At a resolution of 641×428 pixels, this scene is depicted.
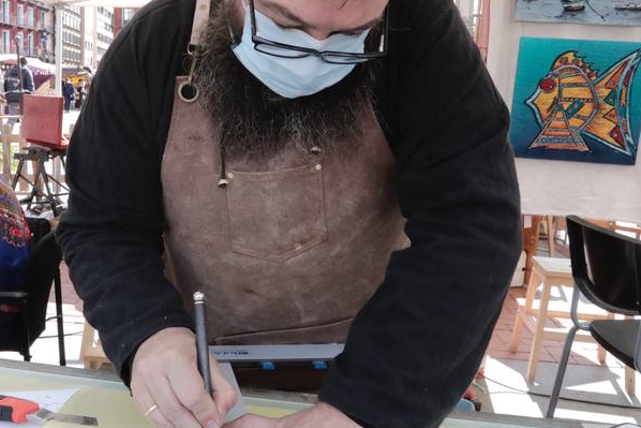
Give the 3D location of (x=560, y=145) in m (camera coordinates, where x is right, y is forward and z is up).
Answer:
(1.19, 3.77, 0.37)

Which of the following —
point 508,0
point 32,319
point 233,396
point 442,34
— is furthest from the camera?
point 508,0

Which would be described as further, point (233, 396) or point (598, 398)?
point (598, 398)

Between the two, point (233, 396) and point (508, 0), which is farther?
point (508, 0)

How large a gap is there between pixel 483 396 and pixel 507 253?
0.70 meters

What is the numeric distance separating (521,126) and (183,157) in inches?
110

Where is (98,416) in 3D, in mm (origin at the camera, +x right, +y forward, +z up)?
(-394, 1171, -355)

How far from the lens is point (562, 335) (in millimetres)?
4807

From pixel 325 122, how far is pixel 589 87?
278cm

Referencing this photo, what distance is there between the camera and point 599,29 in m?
3.69

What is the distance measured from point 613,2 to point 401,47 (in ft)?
9.11

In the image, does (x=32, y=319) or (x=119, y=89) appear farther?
(x=32, y=319)

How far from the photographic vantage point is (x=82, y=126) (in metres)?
1.27

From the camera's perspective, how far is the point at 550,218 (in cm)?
644

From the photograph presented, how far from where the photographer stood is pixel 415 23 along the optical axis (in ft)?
4.08

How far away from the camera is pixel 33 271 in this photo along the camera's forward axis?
2.70m

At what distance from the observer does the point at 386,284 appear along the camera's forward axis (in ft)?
3.63

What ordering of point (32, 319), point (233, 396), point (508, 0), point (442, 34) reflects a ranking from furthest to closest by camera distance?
point (508, 0) > point (32, 319) > point (442, 34) > point (233, 396)

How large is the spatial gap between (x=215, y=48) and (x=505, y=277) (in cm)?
63

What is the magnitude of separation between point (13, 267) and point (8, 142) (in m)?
5.28

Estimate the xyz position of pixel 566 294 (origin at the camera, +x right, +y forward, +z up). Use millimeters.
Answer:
(1892, 5957, -617)

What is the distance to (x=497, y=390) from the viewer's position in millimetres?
3838

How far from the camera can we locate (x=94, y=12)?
796 inches
